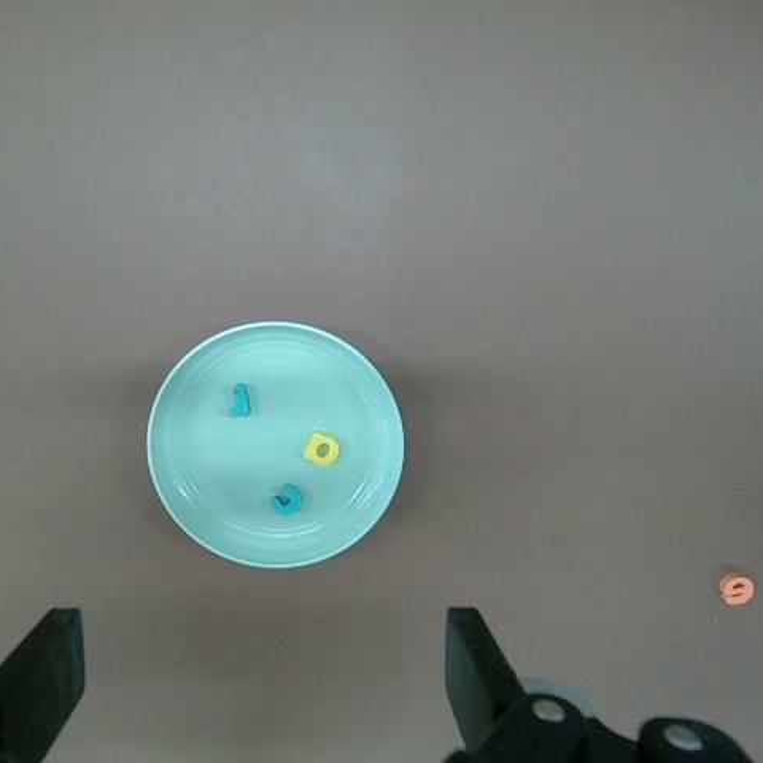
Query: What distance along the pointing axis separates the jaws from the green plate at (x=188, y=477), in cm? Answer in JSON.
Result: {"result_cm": 32.7}
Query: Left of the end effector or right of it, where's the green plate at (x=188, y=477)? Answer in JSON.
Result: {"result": "left"}
